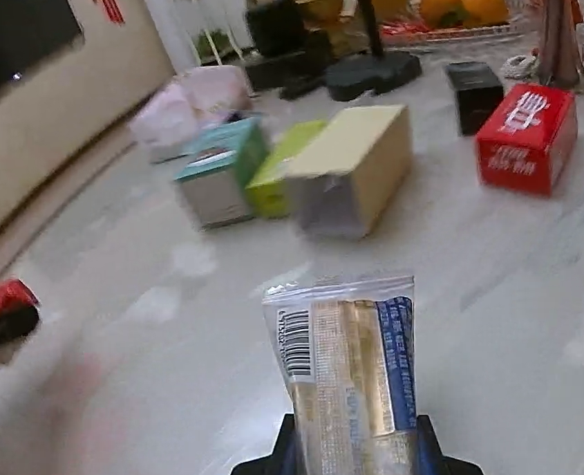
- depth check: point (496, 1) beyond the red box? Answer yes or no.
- Yes.
